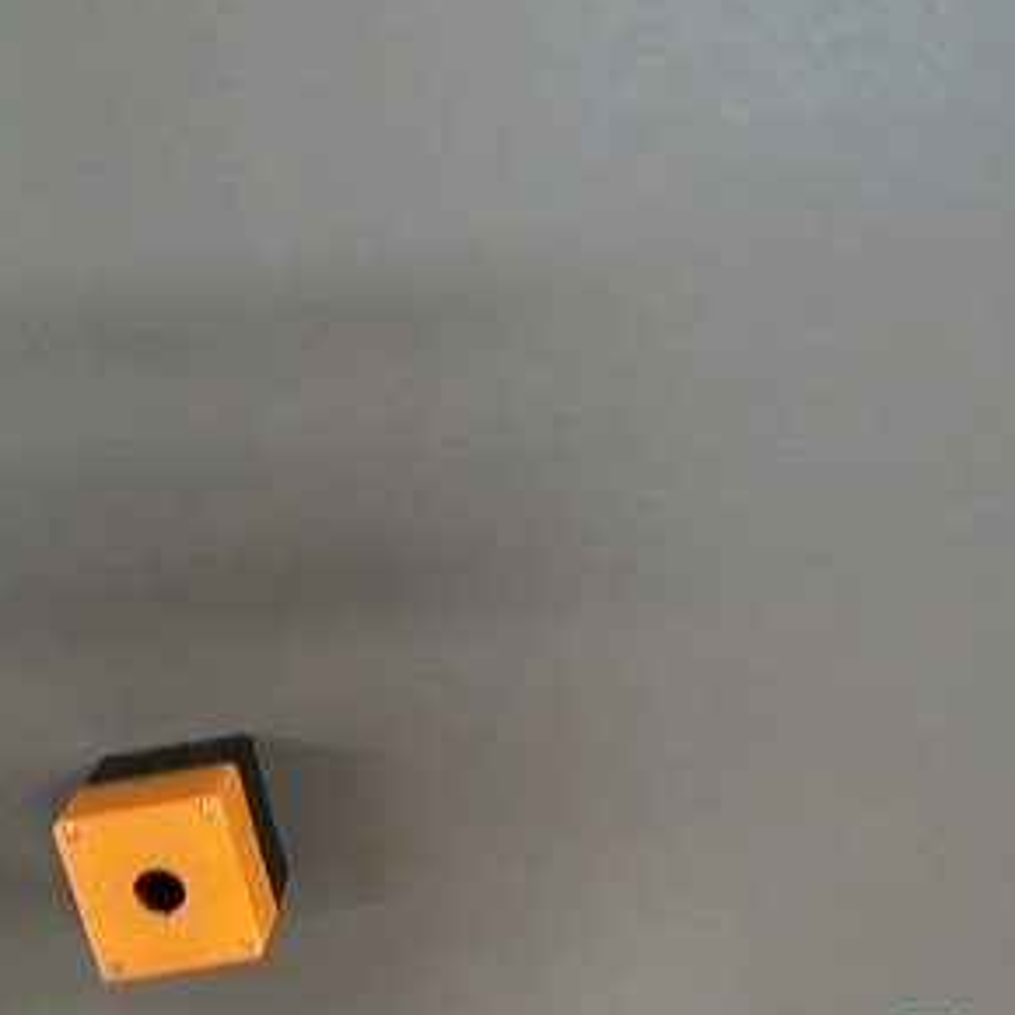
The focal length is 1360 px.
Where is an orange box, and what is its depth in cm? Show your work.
Location: (173, 859)
Edge pixels: (144, 749), (199, 966)
Size in pixels = sqrt((199 - 144)^2 + (966 - 749)^2) = 224 px
Physical size: about 9.9 cm
Distance from the camera = focal length * physical size / size in pixels = 1360 * 9.9 / 224 = 60.1 cm
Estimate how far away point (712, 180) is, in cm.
54.6
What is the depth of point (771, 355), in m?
0.568
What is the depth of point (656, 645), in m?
0.607
